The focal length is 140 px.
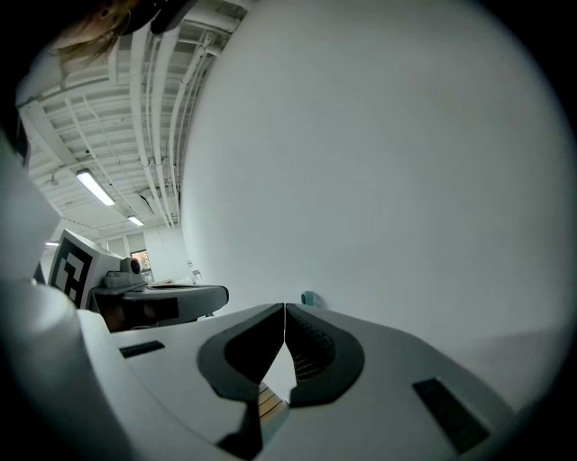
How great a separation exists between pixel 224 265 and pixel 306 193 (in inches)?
23.16

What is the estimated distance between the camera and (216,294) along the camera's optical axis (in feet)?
0.428

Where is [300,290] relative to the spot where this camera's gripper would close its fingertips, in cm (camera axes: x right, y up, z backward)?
(3.3, -6.7, -15.7)

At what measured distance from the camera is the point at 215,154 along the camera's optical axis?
0.501 metres

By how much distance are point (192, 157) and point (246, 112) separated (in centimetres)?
97.6

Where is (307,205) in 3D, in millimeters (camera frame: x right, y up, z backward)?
(33, 42, -221)

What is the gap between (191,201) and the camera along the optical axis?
112.3cm

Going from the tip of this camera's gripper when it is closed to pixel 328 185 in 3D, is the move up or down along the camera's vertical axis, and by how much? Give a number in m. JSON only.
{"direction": "up", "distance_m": 0.119}

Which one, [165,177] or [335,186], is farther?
[165,177]

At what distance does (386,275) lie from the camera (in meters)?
0.150

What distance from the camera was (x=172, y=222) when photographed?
3.451 metres

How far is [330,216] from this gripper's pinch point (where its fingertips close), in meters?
0.135

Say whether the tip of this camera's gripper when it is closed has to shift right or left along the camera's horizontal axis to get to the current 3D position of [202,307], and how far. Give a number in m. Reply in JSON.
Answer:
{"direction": "left", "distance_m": 0.080}

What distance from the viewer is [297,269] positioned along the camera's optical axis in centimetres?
26.0

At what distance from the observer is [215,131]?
19.57 inches

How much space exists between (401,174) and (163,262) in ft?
17.480

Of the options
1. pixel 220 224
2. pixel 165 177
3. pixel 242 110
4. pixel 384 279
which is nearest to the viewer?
pixel 384 279

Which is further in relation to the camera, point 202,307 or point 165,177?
point 165,177

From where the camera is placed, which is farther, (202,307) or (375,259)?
(375,259)

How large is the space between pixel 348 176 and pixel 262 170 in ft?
0.632

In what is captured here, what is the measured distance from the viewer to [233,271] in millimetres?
551

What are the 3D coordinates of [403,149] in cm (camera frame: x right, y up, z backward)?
(13.1, 9.4, -11.3)

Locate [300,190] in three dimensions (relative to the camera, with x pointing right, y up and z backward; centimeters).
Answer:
(2.2, 7.0, -22.5)

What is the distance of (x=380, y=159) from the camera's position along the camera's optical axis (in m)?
0.135

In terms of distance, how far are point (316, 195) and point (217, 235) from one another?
0.577 m

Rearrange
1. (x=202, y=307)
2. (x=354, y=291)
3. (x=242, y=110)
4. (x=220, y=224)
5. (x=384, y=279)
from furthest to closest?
(x=220, y=224)
(x=242, y=110)
(x=354, y=291)
(x=384, y=279)
(x=202, y=307)

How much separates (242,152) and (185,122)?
5.284 feet
